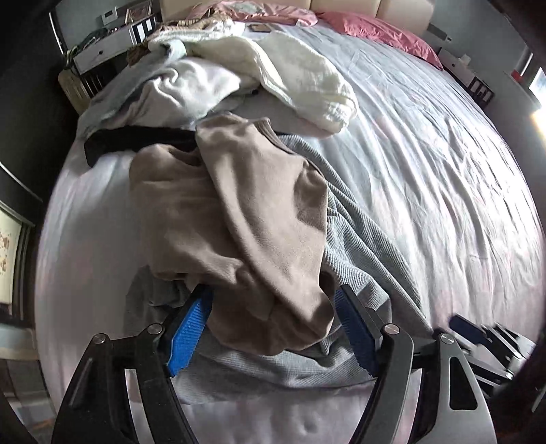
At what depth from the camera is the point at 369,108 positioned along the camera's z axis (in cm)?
35.0

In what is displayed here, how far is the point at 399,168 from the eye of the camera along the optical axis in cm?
29.2

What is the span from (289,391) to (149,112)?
44.3 centimetres

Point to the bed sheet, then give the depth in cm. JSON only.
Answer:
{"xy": [426, 164], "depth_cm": 30.6}

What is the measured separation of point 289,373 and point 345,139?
325 mm

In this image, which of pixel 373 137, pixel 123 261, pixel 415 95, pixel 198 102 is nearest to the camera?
pixel 123 261

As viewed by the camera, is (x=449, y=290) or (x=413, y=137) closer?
(x=449, y=290)

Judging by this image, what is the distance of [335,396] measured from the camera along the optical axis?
0.571ft

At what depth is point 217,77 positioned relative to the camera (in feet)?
0.853

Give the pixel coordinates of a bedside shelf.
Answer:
[102,51]

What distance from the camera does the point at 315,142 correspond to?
29.2 cm

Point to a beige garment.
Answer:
(238, 212)

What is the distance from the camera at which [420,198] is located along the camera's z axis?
0.899 feet

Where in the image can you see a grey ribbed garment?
(358, 246)

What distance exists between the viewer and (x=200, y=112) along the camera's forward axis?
27.4cm

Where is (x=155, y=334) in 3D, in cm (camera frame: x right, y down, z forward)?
(-4.6, 4.1, 6.6)

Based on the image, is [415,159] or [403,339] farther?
[415,159]

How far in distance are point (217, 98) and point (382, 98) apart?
377 mm

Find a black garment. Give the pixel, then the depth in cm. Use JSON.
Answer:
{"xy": [136, 140], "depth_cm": 28.1}

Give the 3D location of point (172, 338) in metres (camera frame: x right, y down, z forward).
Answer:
(-0.038, 0.041, 0.065)

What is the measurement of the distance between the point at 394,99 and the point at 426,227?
1.170 ft

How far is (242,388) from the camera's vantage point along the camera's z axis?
17.4 cm
